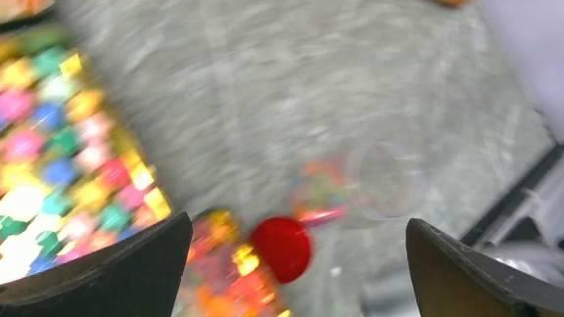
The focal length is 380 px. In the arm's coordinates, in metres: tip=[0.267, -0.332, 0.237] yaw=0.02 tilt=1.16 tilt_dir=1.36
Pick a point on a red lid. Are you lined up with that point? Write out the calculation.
Red lid: at (279, 240)
Where the gripper would land if it went straight down: (198, 245)
Error right in the picture: about 0.077 m
Error up in the picture: about 0.008 m
Picture right, in the arm's axes = (cos(yaw), sin(yaw)) = (cos(0.02), sin(0.02)) = (1.000, 0.020)
Picture up, in the arm's axes = (-sin(yaw), cos(yaw)) = (-0.020, 1.000)
Move = error right * picture right + error up * picture up = 0.077 * (1.000, 0.020) + 0.008 * (-0.020, 1.000) = (0.077, 0.010) m
Target = tip + move = (0.267, -0.332) + (0.077, 0.010) = (0.344, -0.322) m
Length of the move = sqrt(0.077^2 + 0.010^2) = 0.078 m
Lined up (within 0.02 m)? 0.078 >= 0.02, so no
